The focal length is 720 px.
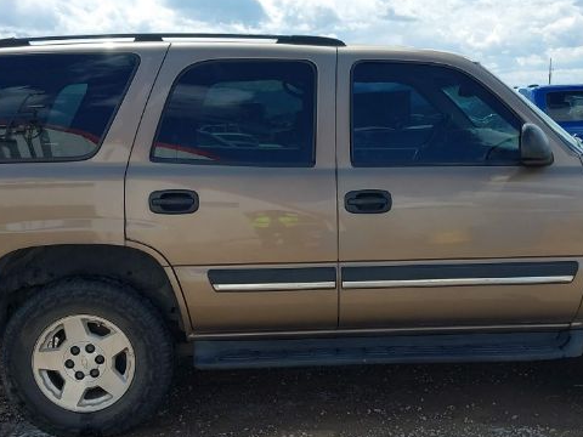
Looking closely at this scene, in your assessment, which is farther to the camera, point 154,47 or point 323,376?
point 323,376

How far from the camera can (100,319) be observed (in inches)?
143

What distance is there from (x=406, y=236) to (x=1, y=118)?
2.06 meters

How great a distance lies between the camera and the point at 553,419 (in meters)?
3.68

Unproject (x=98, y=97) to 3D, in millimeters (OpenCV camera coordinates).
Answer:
(-946, -597, 3640)

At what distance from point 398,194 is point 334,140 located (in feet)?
1.38

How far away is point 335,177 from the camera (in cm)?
352

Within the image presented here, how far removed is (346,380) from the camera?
14.3ft

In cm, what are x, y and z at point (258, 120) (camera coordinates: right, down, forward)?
(-16, -49, 364)

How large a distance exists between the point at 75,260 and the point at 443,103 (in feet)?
6.65

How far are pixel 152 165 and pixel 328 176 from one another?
852 mm

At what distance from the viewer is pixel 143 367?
12.0 feet

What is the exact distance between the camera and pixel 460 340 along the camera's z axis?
12.2 ft

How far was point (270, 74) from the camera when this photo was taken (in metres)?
3.67

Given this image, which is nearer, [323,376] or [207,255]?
[207,255]

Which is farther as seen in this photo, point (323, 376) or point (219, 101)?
point (323, 376)

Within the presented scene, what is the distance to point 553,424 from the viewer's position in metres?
3.63

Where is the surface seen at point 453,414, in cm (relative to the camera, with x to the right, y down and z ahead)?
(87, 105, 380)

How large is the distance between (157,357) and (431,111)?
6.11 ft

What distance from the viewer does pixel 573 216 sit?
3.51 meters

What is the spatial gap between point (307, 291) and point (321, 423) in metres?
0.76
